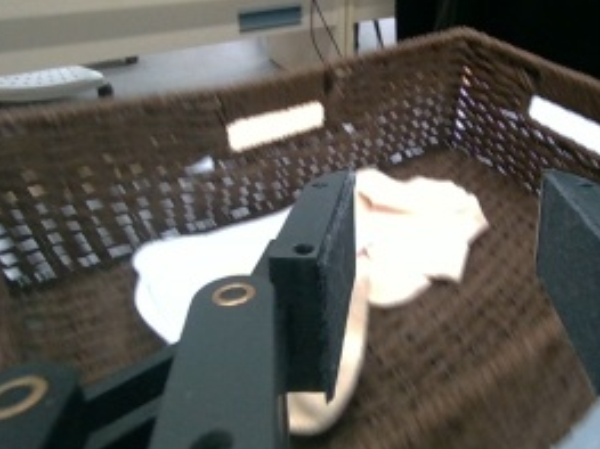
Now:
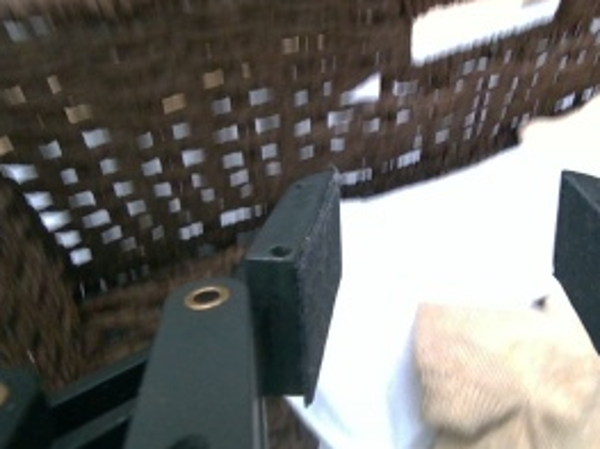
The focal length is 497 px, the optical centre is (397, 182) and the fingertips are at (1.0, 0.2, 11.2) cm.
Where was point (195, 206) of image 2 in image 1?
[93, 239]
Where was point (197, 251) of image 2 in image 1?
[92, 270]
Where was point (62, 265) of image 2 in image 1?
[4, 278]
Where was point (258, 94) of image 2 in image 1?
[135, 166]
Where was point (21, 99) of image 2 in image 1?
out of view
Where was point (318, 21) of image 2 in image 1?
[170, 127]
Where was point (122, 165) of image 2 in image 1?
[49, 208]
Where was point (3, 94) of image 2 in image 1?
out of view
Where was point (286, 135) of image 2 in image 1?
[154, 191]
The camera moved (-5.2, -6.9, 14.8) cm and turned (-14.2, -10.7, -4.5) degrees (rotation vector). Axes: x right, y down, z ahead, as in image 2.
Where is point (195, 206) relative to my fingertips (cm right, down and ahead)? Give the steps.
In image 1: (93, 239)
Lens distortion: small
Without the rotation = (93, 239) rotated by (14.2, 10.7, 4.5) degrees = (209, 97)
Parallax in y = 97 − 206 = -109 px
Pixels from centre = 97 − 182 = -85 px
Depth = (focal length × move down − pixels from centre × move ahead) / parallax = (497 × (-6.9) − (-85) × 14.8) / (-109) = (-3429.3 − (-1258)) / (-109) = -2171.3 / (-109) = 19.9 cm
Right of the camera = (x − centre x) × depth / focal length = (195 − 397) × 19.9 / 497 = -8.1 cm
Down from the camera = (y − centre y) × depth / focal length = (206 − 182) × 19.9 / 497 = 1.0 cm
Offset = (right, down, depth) − fingertips = (-8.1, 1.0, 19.9) − (1.0, 0.2, 11.2) = (-9.1, 0.8, 8.7) cm
Would closing now pinch that exact spot? no
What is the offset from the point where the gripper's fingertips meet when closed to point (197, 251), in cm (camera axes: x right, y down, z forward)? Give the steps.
In image 1: (92, 270)
Lens distortion: small
Without the rotation = (92, 270) rotated by (14.2, 10.7, 4.5) degrees = (209, 125)
Parallax in y = 125 − 251 = -126 px
Pixels from centre = 125 − 182 = -57 px
Depth = (focal length × move down − pixels from centre × move ahead) / parallax = (497 × (-6.9) − (-57) × 14.8) / (-126) = (-3429.3 − (-843.6)) / (-126) = -2585.7 / (-126) = 20.5 cm
Right of the camera = (x − centre x) × depth / focal length = (197 − 397) × 20.5 / 497 = -8.2 cm
Down from the camera = (y − centre y) × depth / focal length = (251 − 182) × 20.5 / 497 = 2.8 cm
Offset = (right, down, depth) − fingertips = (-8.2, 2.8, 20.5) − (1.0, 0.2, 11.2) = (-9.2, 2.6, 9.3) cm
Would closing now pinch that exact spot? no
